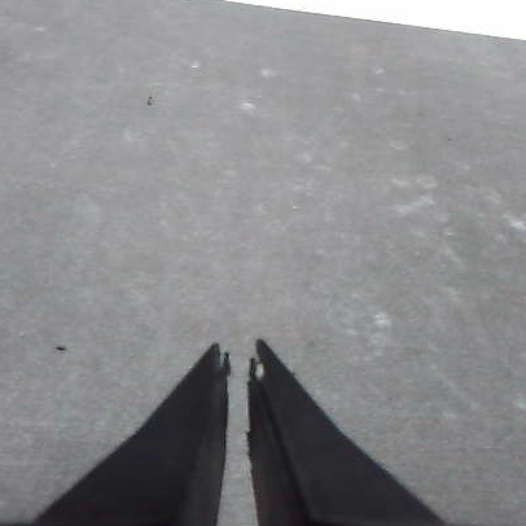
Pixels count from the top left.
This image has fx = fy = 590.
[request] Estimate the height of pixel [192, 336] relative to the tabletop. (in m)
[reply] 0.000 m
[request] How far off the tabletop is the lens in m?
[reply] 0.206 m
